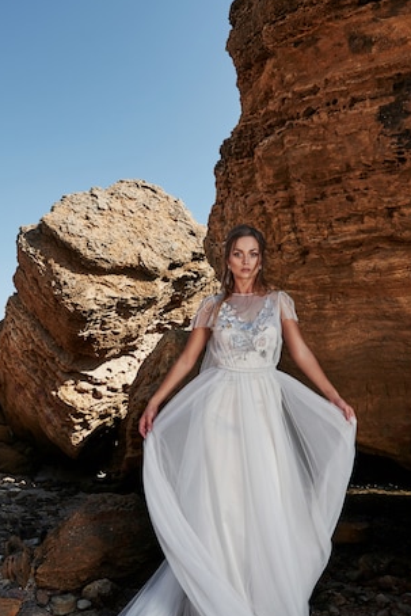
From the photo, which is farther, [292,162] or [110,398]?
[110,398]

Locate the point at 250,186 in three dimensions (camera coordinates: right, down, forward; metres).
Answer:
(0.41, -1.10, 5.44)

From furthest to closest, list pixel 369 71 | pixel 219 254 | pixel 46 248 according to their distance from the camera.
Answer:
pixel 46 248, pixel 219 254, pixel 369 71

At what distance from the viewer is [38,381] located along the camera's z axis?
28.7 ft

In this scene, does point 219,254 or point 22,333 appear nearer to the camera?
point 219,254

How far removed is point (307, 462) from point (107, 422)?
16.3 feet

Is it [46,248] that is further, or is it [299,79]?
[46,248]

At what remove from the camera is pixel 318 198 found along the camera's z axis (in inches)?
190

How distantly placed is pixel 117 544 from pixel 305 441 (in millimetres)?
1980

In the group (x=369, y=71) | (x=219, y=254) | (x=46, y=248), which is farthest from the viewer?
(x=46, y=248)

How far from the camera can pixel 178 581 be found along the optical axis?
374 centimetres

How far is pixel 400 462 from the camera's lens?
5.37 meters

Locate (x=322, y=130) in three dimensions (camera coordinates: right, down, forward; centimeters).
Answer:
(91, -138, 468)

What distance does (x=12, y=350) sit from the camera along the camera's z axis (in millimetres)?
9298

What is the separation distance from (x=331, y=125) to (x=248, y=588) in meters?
3.40

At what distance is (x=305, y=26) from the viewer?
4.74 metres

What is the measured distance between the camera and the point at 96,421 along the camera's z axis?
8.41 meters

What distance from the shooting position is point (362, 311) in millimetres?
4907

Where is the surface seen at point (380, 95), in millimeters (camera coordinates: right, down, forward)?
(1298, -1569, 4444)

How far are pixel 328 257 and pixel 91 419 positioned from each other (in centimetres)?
474

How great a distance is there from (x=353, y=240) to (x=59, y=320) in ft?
15.7

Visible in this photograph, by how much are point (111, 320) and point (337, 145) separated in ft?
15.1

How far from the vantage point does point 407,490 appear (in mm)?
7325
